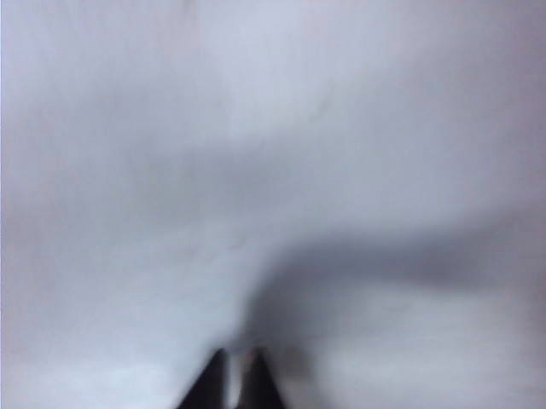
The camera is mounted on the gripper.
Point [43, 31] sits 9.6 centimeters from the camera.
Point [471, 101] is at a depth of 8.8 centimeters.
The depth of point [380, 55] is 8.8 centimeters.
